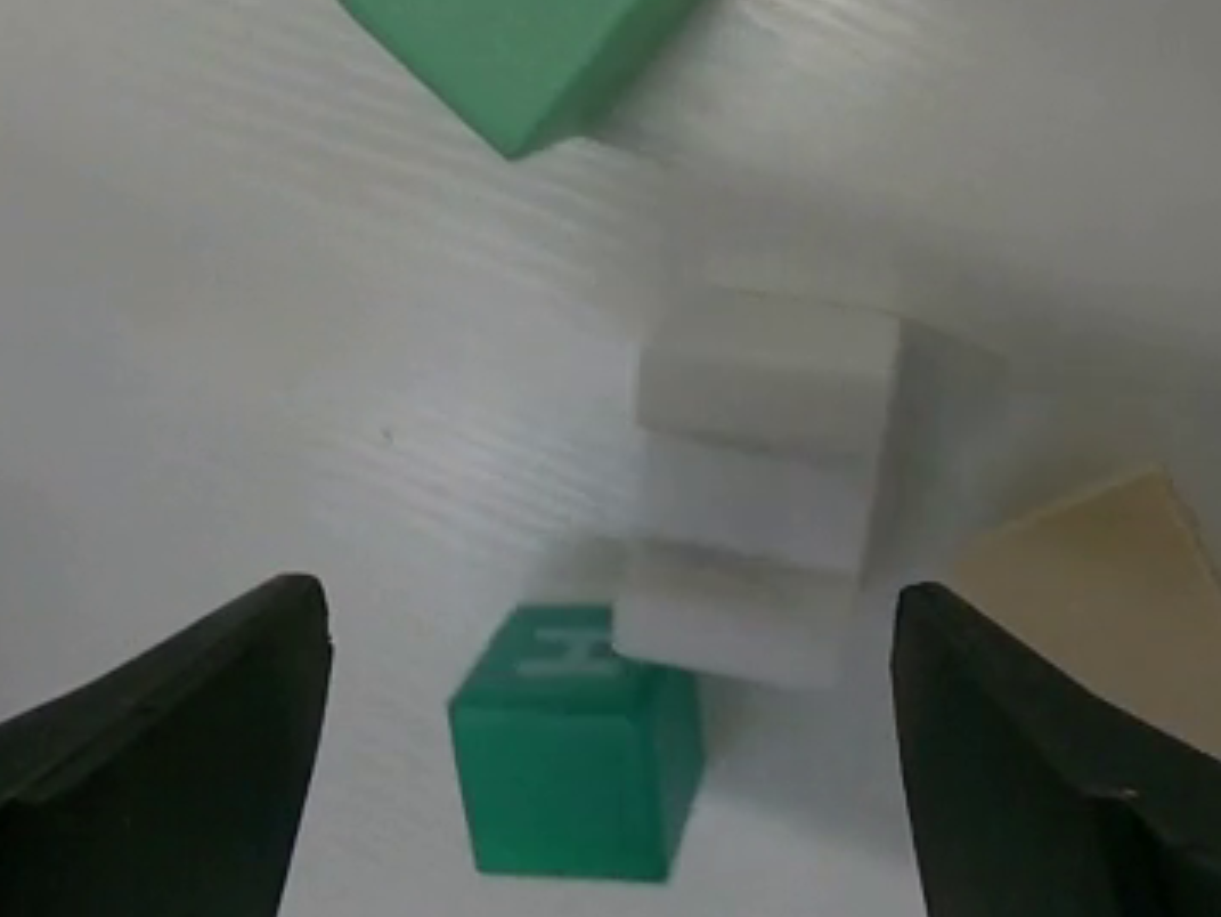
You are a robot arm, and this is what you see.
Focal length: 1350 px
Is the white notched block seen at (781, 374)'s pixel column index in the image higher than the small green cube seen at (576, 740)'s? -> Yes.
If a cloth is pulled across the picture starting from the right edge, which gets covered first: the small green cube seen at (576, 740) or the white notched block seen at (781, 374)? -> The white notched block.
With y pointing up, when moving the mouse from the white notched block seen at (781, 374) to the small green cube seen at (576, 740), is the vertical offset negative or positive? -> Negative.
